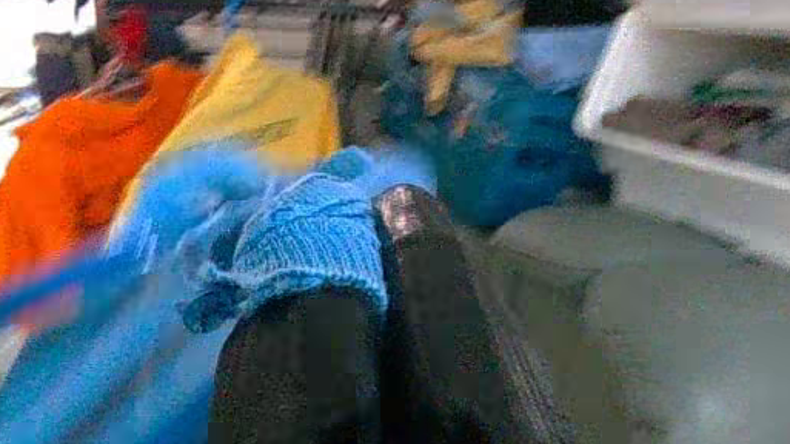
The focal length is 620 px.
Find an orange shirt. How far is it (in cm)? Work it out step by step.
Position in the image: (79, 154)
Endpoints: (19, 149), (113, 213)
Size in pixels = √((113 − 19)² + (213 − 149)²) = 114 px
Real size ≈ 12.1 cm
Distance = focal length × real size / size in pixels = 620 × 12.1 / 114 = 65.8 cm
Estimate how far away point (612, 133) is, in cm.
87.9
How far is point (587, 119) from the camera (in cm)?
90.2
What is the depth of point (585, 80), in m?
0.96
